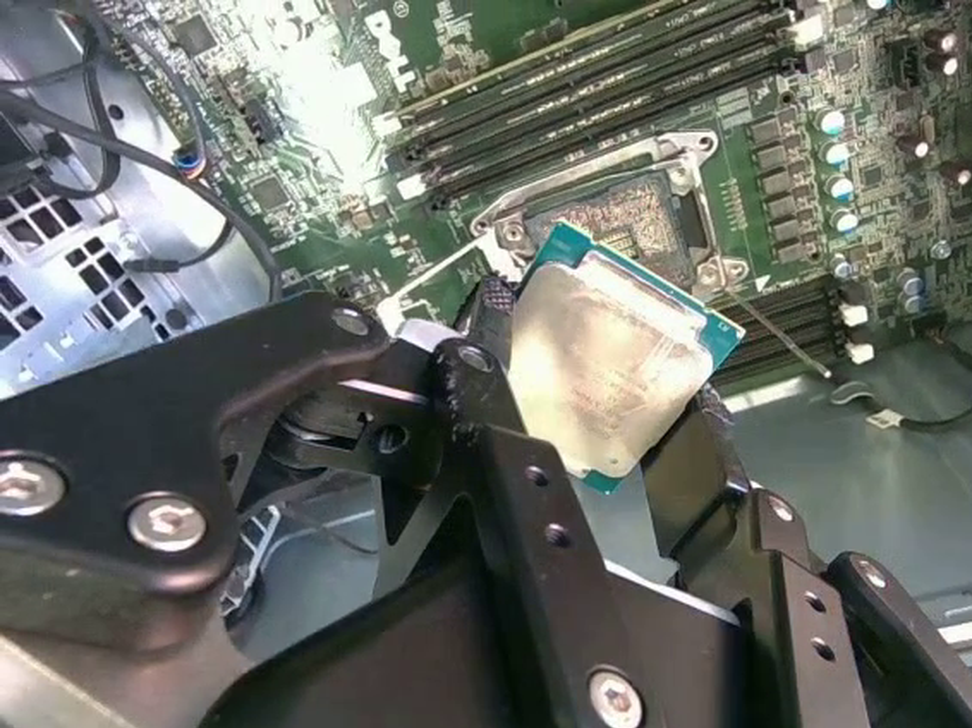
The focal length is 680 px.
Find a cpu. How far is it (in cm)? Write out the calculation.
Location: (610, 364)
Edge pixels: (514, 311), (679, 414)
Size in pixels = sqrt((679 - 514)^2 + (414 - 311)^2) = 195 px
Actual size: about 4.2 cm
Distance from the camera = focal length * actual size / size in pixels = 680 * 4.2 / 195 = 14.6 cm
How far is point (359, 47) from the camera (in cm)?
24.3
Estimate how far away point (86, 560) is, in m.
0.054
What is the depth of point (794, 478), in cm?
27.8
